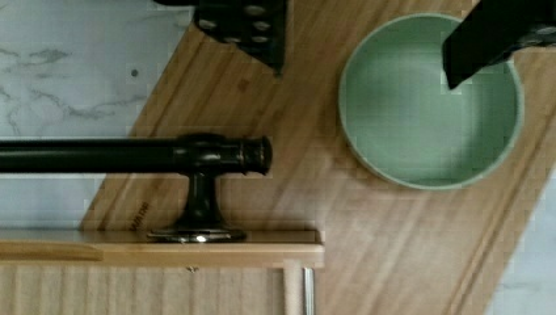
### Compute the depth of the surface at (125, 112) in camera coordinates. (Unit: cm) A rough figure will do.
Somewhere near 35 centimetres.

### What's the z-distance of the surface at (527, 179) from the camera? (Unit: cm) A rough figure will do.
Estimated at 30 centimetres.

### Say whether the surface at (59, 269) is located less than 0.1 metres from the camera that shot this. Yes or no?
No

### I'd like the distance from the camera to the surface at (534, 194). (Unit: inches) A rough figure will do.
I'd estimate 12 inches.

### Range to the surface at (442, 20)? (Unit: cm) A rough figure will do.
The camera is 27 centimetres from the surface at (442, 20).

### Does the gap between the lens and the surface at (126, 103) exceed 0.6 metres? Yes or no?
No

